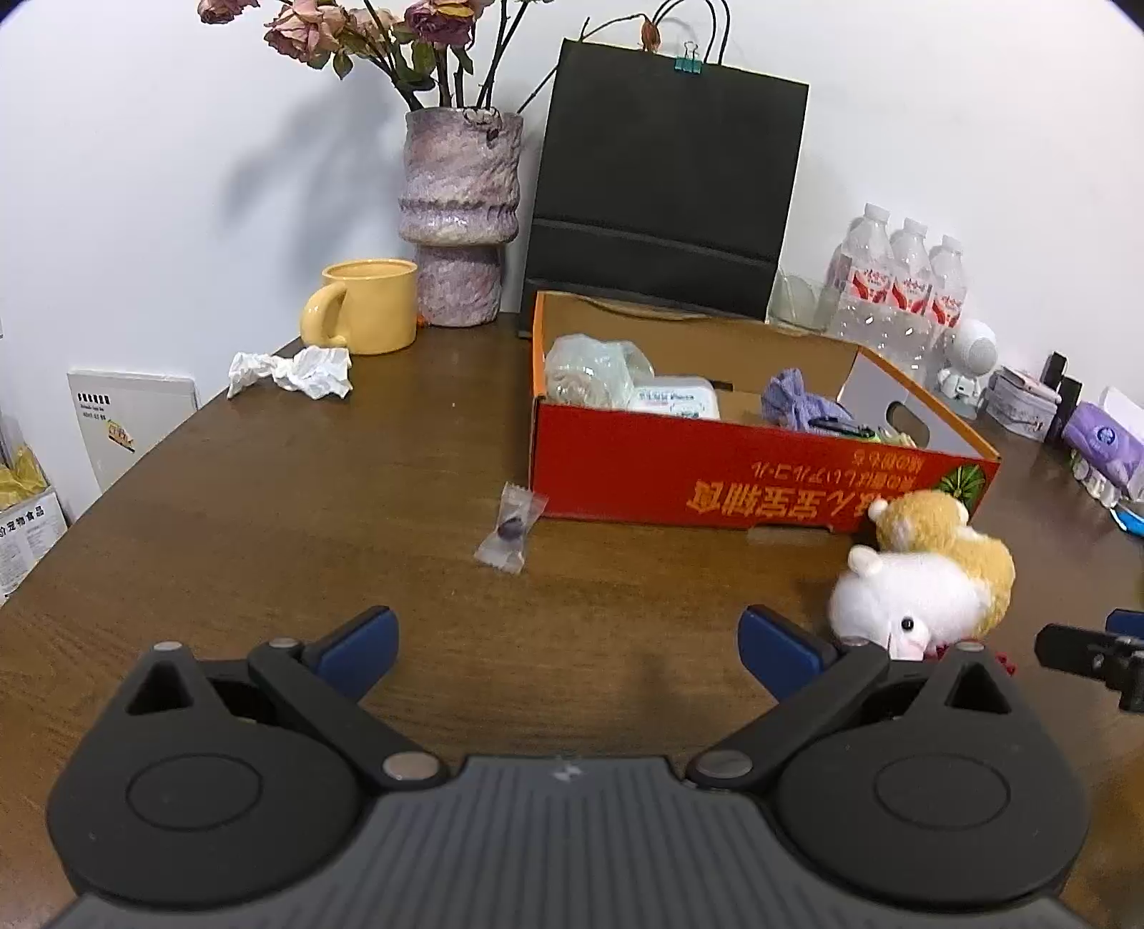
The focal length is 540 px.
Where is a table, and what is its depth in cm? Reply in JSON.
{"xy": [287, 501], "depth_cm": 27.8}
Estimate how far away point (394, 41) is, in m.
0.37
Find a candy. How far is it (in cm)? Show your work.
Location: (512, 529)
Opposite edges: (495, 568), (529, 490)
Span in the image = √((529 − 495)² + (568 − 490)²) = 85 px
Actual span ≈ 4.5 cm
Distance = focal length × actual span ÷ span in the image = 540 × 4.5 ÷ 85 = 28.6 cm
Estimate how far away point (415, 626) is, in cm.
22.0
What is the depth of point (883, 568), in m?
0.22
